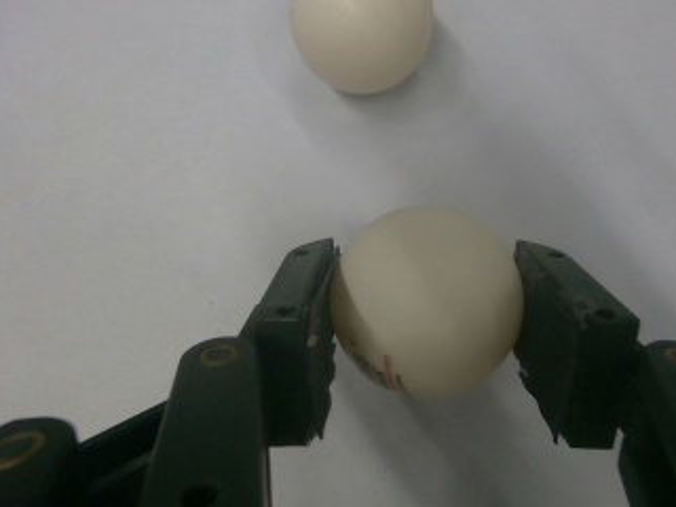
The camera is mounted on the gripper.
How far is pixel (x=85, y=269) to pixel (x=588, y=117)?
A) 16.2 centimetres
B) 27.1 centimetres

A

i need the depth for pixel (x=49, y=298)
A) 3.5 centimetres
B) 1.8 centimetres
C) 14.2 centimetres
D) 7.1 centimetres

C

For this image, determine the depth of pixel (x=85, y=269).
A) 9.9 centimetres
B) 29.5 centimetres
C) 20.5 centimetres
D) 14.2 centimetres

D

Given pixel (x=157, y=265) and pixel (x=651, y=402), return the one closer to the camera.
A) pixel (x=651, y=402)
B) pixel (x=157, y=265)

A

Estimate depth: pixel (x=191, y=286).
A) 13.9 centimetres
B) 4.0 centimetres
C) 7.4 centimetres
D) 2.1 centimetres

A

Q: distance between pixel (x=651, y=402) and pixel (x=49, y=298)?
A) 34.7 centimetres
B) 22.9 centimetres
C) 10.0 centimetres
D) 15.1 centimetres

D

